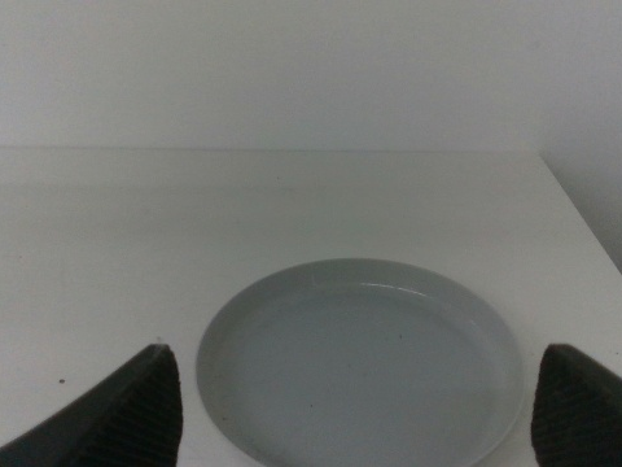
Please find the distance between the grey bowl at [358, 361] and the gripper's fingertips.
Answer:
9.5 inches
